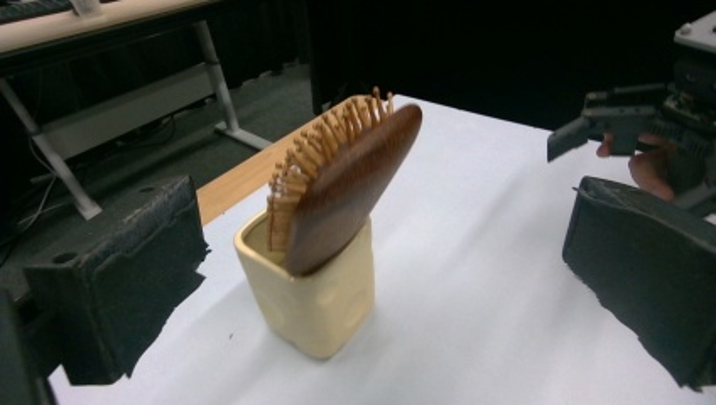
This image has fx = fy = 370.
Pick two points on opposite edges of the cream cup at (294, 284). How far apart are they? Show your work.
Real size ≈ 10.1 cm
Endpoints: (249, 281), (373, 291)
Size in pixels = √((373 - 249)² + (291 - 281)²) = 124 px
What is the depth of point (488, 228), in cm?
40.9
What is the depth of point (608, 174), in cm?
46.5
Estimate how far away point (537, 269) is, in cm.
36.4
